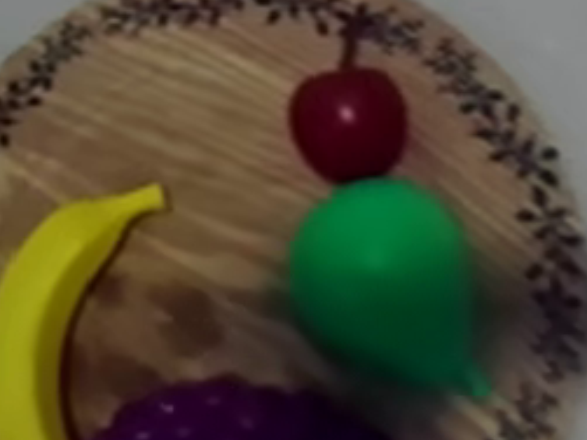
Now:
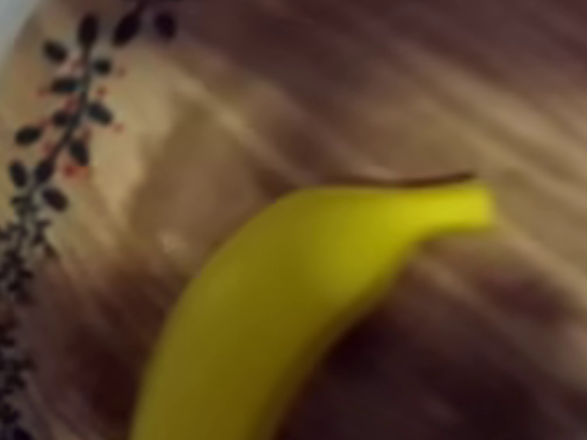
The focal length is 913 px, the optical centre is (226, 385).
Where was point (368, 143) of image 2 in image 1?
[106, 182]
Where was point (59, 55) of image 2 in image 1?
out of view
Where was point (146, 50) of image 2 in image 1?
out of view
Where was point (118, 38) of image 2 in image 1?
out of view
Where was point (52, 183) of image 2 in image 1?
out of view
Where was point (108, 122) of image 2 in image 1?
out of view
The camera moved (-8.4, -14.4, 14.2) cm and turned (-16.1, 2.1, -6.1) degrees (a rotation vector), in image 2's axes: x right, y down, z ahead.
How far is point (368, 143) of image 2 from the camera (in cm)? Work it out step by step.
Same point in image 1: (106, 182)
Lens distortion: too large to triangulate
Depth by eye ≈ 20.8 cm
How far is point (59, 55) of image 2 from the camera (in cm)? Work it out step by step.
Same point in image 1: out of view, so can't triangulate
Depth by eye ≈ 21.4 cm
